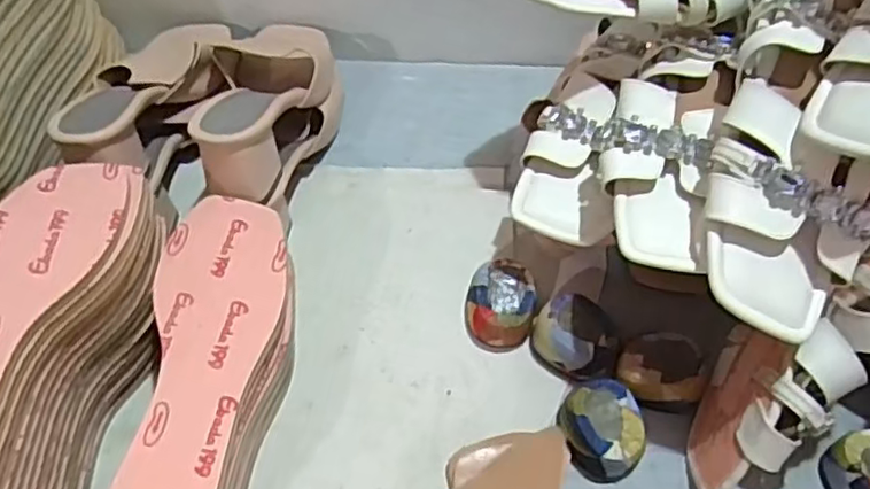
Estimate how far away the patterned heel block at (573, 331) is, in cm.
53.9
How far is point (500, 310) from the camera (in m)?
0.531
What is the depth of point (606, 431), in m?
0.486
